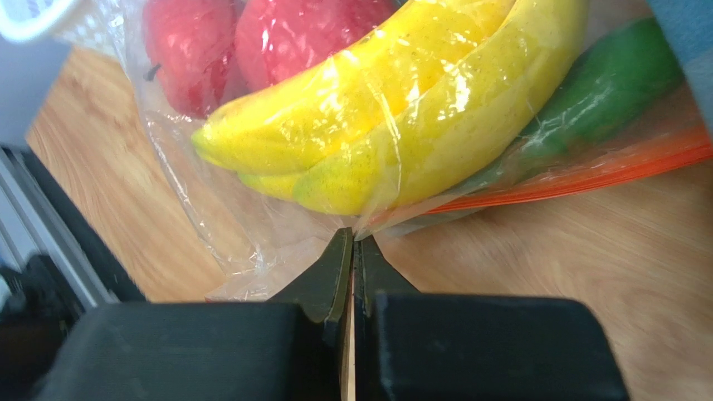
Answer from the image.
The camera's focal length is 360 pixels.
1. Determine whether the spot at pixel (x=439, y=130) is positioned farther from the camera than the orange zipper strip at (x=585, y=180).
Nope
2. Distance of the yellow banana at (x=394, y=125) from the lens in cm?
10.5 centimetres
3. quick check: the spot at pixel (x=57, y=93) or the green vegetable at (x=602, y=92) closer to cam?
The green vegetable at (x=602, y=92)
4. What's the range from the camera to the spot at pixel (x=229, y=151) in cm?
12.8 centimetres
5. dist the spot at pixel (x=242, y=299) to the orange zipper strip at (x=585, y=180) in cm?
18.8 centimetres
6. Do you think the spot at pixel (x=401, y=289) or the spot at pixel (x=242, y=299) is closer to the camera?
The spot at pixel (x=401, y=289)
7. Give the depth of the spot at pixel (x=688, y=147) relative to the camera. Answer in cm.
12.1 centimetres
